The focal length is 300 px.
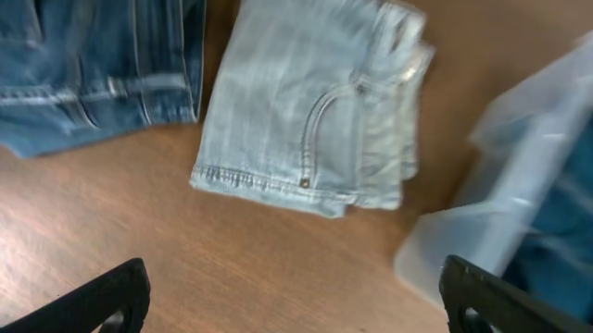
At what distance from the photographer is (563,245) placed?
24.1cm

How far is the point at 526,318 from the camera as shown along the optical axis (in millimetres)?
61

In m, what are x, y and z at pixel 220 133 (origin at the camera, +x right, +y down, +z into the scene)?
(-0.065, -0.028, 0.253)

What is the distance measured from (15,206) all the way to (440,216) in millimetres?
383

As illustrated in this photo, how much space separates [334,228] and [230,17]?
0.809ft

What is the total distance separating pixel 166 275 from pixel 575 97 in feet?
1.139

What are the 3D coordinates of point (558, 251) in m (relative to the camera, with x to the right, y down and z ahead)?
(0.208, 0.067, 0.237)

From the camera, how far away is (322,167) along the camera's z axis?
0.265 metres

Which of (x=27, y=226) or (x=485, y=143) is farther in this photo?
(x=485, y=143)

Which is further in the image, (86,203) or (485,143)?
(485,143)

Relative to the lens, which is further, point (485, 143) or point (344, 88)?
point (485, 143)

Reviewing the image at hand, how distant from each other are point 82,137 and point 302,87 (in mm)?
201

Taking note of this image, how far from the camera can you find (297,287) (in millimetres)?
285

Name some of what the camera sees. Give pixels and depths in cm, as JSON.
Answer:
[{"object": "dark jeans", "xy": [83, 64], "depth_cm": 24.1}, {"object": "light jeans", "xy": [315, 110], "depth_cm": 27.7}]

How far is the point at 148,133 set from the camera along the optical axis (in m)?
0.289

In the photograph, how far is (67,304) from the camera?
2.56 inches

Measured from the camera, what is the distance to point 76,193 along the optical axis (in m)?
0.273

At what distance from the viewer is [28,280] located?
25.7cm
